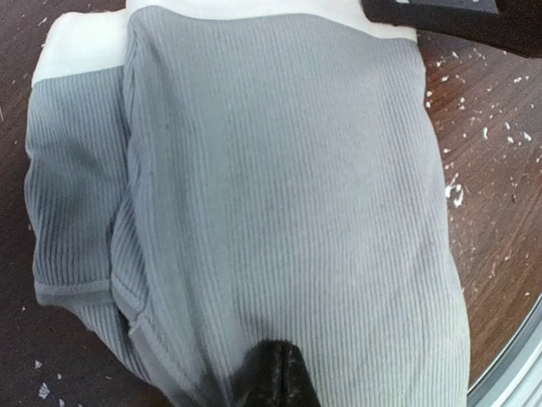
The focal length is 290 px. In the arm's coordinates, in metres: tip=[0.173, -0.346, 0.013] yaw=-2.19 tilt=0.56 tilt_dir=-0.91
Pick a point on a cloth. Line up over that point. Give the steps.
Cloth: at (234, 186)
Going straight down, the gripper lands at: (281, 357)
Offset right in the picture ≈ -0.016 m
Offset up in the picture ≈ 0.060 m
Picture right, in the arm's axes = (cos(yaw), sin(yaw)) = (cos(-2.19), sin(-2.19)) = (-0.580, -0.814)
Picture up, in the arm's axes = (-sin(yaw), cos(yaw)) = (0.814, -0.580)
Move = offset right × picture right + offset up × picture up = -0.016 × (-0.580, -0.814) + 0.060 × (0.814, -0.580) = (0.058, -0.022) m
New position = tip + move = (0.173, -0.346) + (0.058, -0.022) = (0.231, -0.368) m
Distance to move = √(0.058² + (-0.022)²) = 0.062 m
Lined up to begin with (within 0.02 m)? 0.062 ≥ 0.02, so no
